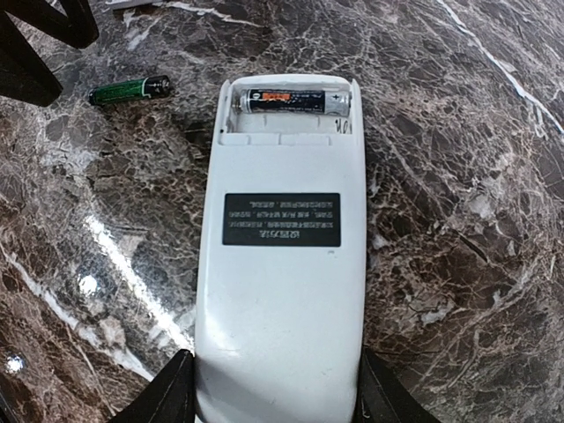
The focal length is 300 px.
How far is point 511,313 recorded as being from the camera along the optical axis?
0.321ft

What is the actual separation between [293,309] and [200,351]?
32 millimetres

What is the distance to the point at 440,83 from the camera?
0.123 m

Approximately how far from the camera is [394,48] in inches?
5.07

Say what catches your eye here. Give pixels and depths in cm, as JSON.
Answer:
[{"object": "white remote control", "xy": [280, 292], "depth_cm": 8.9}]

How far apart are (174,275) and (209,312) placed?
0.028 m

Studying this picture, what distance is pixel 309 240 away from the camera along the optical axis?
0.092 m

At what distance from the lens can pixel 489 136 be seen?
116 mm

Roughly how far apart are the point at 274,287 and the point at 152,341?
57mm

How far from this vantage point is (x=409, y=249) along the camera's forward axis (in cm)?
10.7

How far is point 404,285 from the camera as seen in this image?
10.5cm

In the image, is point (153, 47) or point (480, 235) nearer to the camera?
point (480, 235)

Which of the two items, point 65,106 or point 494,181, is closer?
point 494,181

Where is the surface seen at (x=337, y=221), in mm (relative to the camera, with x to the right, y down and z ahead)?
(20, 3, 93)

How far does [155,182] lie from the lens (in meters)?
0.119

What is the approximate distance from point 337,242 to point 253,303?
0.103 ft

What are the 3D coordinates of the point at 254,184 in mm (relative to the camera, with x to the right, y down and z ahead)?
(-6, -9, 98)

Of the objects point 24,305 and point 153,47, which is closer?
point 24,305
